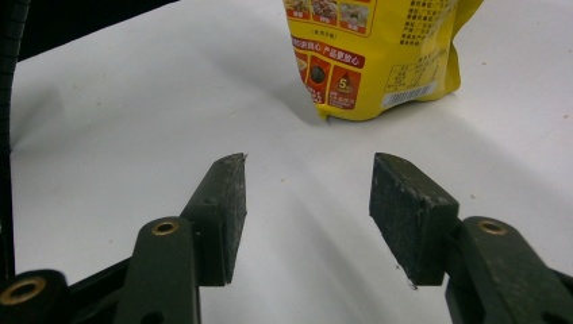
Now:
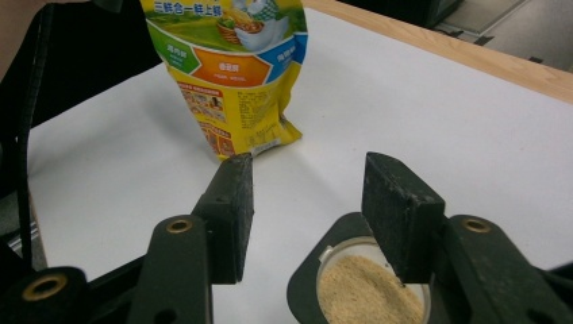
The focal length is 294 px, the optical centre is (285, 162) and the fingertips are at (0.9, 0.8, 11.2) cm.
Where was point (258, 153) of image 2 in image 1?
[391, 106]
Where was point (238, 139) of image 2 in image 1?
[378, 71]
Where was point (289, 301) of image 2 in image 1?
out of view
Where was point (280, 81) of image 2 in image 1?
out of view
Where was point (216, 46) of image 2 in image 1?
out of view
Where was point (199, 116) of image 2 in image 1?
[301, 27]
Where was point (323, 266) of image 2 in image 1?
out of view
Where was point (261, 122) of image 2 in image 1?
[433, 37]
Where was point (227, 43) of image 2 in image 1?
out of view
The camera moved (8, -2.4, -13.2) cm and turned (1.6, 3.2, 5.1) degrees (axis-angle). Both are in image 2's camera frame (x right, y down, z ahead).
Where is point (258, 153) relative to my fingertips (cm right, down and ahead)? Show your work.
In image 1: (391, 106)
Lens distortion: small
With the camera's turn undone = (391, 106) rotated by (-1.6, -3.2, -5.1) degrees = (367, 107)
Shift in x = 367 - 258 = 109 px
Pixels from centre = 367 - 285 = 82 px
Depth = (focal length × move right - pixels from centre × move ahead) / shift = (294 × 8 - 82 × (-13.2)) / 109 = (2352 - (-1082.4)) / 109 = 3434.4 / 109 = 31.5 cm
Right of the camera = (x - centre x) × depth / focal length = (258 - 285) × 31.5 / 294 = -2.9 cm
Down from the camera = (y - centre y) × depth / focal length = (153 - 162) × 31.5 / 294 = -1.0 cm
Offset = (right, down, depth) - fingertips = (-2.9, -1.0, 31.5) - (0.9, 0.8, 11.2) = (-3.8, -1.8, 20.3) cm
Would closing now pinch that exact spot? no
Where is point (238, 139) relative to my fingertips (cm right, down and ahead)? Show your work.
In image 1: (378, 71)
Lens distortion: small
With the camera's turn undone = (378, 71) rotated by (-1.6, -3.2, -5.1) degrees = (352, 74)
Shift in x = 352 - 238 = 114 px
Pixels from centre = 352 - 285 = 67 px
Depth = (focal length × move right - pixels from centre × move ahead) / shift = (294 × 8 - 67 × (-13.2)) / 114 = (2352 - (-884.4)) / 114 = 3236.4 / 114 = 28.4 cm
Right of the camera = (x - centre x) × depth / focal length = (238 - 285) × 28.4 / 294 = -4.5 cm
Down from the camera = (y - centre y) × depth / focal length = (139 - 162) × 28.4 / 294 = -2.2 cm
Offset = (right, down, depth) - fingertips = (-4.5, -2.2, 28.4) - (0.9, 0.8, 11.2) = (-5.4, -3.0, 17.2) cm
Would closing now pinch that exact spot? no
